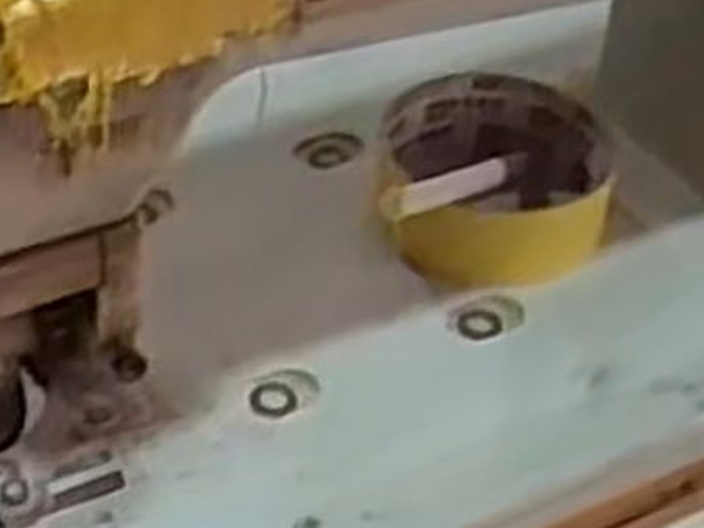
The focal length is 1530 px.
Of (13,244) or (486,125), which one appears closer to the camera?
(13,244)

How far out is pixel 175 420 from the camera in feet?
1.485

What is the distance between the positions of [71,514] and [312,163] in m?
0.182

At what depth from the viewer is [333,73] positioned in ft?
1.988

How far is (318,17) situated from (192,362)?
0.143 m

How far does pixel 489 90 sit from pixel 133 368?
0.629 ft

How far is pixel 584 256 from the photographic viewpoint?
518 millimetres

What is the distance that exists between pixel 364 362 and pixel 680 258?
12.1cm

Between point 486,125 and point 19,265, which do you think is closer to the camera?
point 19,265

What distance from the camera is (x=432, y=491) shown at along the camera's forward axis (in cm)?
43.1

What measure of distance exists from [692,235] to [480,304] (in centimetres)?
8.4

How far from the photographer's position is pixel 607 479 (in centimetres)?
45.0

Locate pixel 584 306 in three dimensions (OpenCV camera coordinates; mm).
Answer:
(76, 14, 501)

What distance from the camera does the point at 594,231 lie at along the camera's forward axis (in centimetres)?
52.1

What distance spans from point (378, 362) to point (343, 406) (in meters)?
0.023

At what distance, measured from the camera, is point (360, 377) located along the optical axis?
469 millimetres

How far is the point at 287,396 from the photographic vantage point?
46.5 centimetres

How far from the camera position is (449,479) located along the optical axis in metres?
0.435

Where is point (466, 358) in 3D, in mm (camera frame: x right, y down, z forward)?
(35, 29, 475)

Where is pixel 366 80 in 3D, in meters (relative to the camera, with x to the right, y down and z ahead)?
(0.006, -0.073, 0.610)
